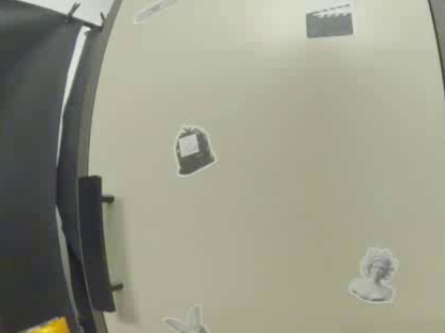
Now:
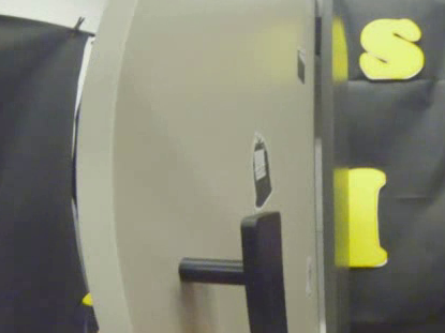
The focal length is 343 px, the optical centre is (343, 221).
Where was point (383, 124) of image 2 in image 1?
hidden
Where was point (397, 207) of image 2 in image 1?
out of view
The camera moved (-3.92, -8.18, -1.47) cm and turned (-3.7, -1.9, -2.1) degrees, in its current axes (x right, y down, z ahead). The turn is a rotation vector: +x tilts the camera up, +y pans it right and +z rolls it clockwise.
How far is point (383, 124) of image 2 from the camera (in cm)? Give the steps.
Same point in image 1: hidden, so can't triangulate
Estimated depth ≈ 86.9 cm
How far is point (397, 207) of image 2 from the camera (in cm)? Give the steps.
Same point in image 1: out of view, so can't triangulate
Estimated depth ≈ 86.8 cm
